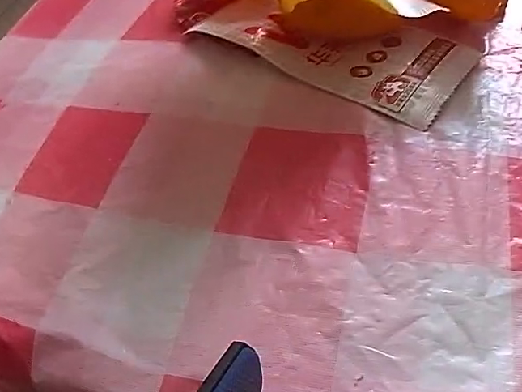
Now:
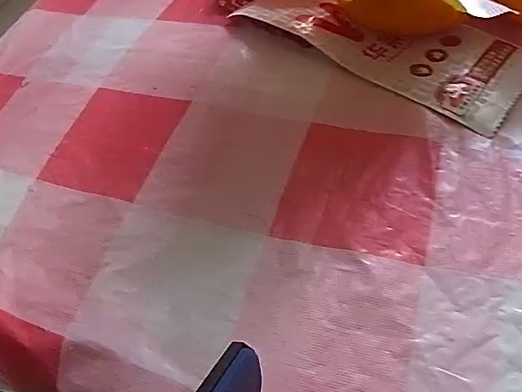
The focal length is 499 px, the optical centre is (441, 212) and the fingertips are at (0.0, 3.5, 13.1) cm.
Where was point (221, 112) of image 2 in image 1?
[176, 122]
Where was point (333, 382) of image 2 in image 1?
[268, 361]
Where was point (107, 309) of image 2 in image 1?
[73, 304]
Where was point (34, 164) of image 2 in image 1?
[11, 179]
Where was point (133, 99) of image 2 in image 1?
[98, 114]
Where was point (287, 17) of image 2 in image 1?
[237, 30]
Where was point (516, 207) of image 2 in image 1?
[447, 194]
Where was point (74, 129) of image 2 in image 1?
[46, 145]
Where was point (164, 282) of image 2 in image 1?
[123, 278]
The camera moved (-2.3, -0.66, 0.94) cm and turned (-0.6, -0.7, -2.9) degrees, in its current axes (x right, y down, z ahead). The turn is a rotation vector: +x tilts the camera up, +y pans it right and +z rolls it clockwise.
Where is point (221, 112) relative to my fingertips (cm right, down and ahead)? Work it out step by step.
Same point in image 1: (176, 122)
Lens distortion: too large to triangulate
Depth by eye ≈ 18.9 cm
Right of the camera ≈ -9.0 cm
Down from the camera ≈ -4.1 cm
From the fingertips = (right, down, depth) - fingertips = (-9.0, -4.1, 18.9) - (0.0, 3.5, 13.1) = (-9.0, -7.6, 5.8) cm
Is that point where the fingertips would close? no
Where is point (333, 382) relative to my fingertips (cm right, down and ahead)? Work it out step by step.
Same point in image 1: (268, 361)
Lens distortion: too large to triangulate
Depth by eye ≈ 13.5 cm
Right of the camera ≈ -3.1 cm
Down from the camera ≈ 4.9 cm
From the fingertips = (right, down, depth) - fingertips = (-3.1, 4.9, 13.5) - (0.0, 3.5, 13.1) = (-3.1, 1.4, 0.4) cm
Is that point where the fingertips would close? maybe
